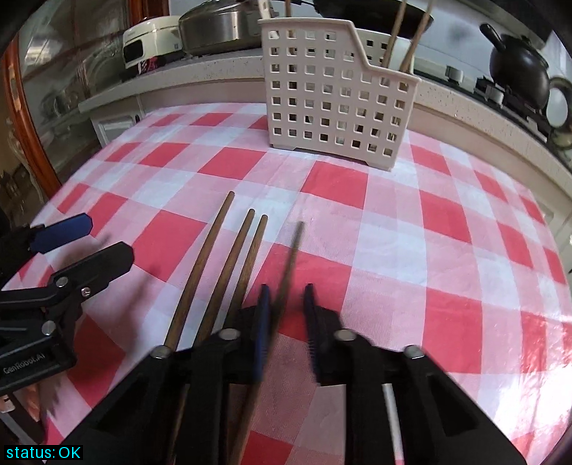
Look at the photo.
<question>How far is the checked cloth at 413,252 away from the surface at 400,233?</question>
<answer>1.9cm.</answer>
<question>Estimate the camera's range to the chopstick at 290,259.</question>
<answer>14.7cm.</answer>
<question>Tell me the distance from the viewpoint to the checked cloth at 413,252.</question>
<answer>15.0cm.</answer>
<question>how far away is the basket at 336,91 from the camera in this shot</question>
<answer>17.2cm.</answer>
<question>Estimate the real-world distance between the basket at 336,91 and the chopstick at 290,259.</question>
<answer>15.4cm.</answer>
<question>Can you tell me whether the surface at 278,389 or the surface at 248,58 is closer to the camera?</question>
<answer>The surface at 278,389.</answer>
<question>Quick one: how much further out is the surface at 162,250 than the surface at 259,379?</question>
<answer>9.0cm.</answer>
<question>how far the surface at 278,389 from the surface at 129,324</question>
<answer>10.3cm.</answer>
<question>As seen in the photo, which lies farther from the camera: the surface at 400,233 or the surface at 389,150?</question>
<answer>The surface at 389,150.</answer>
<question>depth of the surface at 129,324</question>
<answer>11.3cm.</answer>
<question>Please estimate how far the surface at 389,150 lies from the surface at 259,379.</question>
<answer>22.1cm.</answer>
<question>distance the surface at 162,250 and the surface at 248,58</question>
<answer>32.0cm.</answer>
